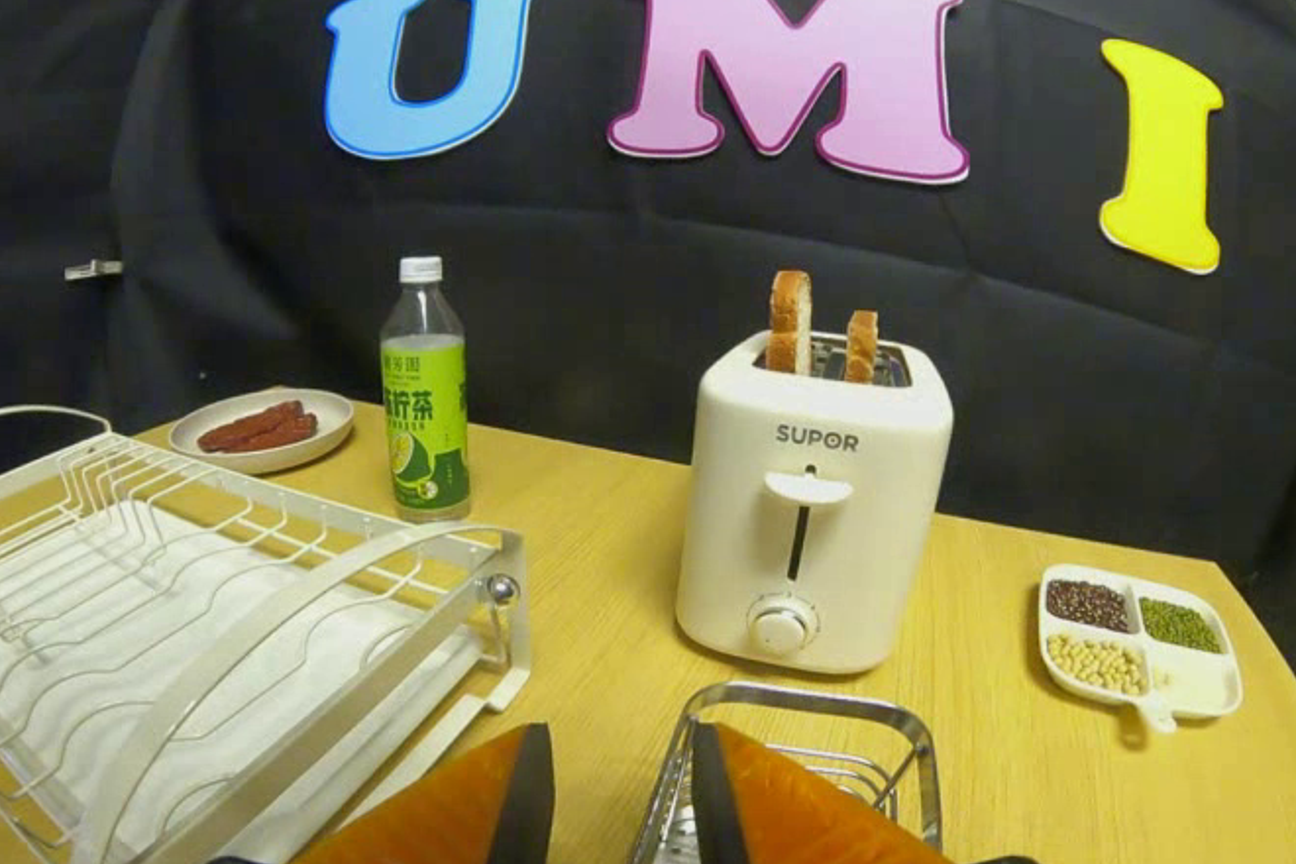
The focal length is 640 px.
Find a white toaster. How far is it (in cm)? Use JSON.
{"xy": [821, 446], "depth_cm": 25.7}
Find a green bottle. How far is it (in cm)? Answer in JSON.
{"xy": [419, 334], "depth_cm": 39.0}
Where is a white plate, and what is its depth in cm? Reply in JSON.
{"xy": [323, 403], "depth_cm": 62.2}
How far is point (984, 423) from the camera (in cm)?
57.4
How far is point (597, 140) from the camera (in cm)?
54.9
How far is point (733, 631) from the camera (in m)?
0.305
